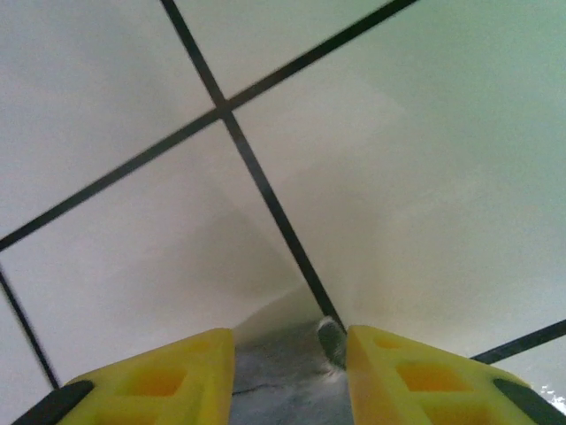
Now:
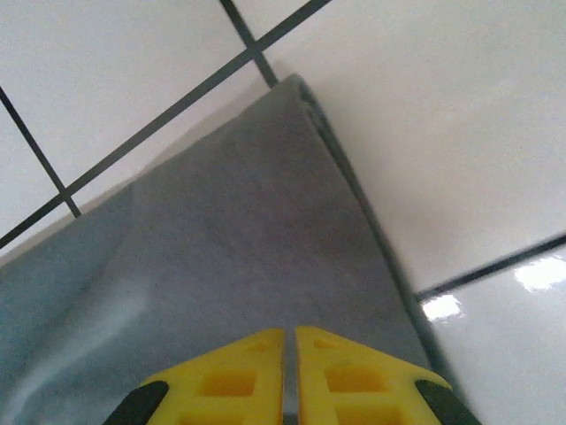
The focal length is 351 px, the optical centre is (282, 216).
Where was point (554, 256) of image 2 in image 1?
out of view
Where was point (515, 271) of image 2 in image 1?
out of view
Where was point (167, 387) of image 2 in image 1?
on the gripper
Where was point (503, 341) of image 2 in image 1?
out of view
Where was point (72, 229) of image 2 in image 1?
out of view
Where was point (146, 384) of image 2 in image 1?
on the gripper
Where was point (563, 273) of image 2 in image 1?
out of view
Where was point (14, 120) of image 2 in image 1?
out of view
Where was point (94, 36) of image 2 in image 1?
out of view
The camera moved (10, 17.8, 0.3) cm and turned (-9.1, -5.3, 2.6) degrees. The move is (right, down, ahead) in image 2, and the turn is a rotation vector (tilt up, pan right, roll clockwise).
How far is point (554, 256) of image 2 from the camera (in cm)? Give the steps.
Same point in image 1: out of view, so can't triangulate
Estimated depth ≈ 10.6 cm
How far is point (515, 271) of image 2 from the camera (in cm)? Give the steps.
Same point in image 1: out of view, so can't triangulate
Estimated depth ≈ 11.0 cm
